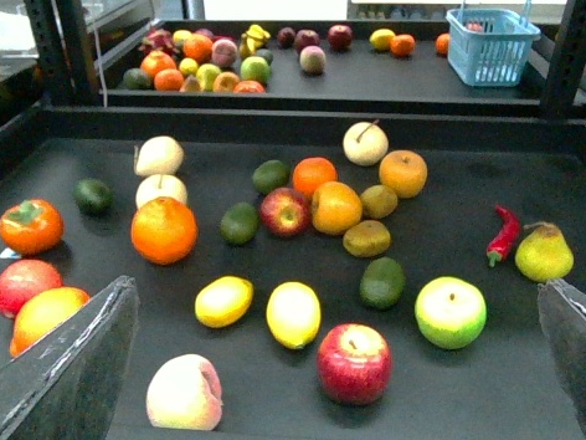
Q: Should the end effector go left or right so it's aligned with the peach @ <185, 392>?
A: left
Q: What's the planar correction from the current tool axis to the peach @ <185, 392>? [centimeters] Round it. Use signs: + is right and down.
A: [-12, 35]
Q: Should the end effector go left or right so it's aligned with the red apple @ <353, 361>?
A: right
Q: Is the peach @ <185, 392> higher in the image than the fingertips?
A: no
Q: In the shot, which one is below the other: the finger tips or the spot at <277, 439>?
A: the spot at <277, 439>
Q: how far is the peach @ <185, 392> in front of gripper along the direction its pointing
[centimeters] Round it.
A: 24
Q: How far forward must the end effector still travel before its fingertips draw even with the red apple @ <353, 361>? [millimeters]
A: 279
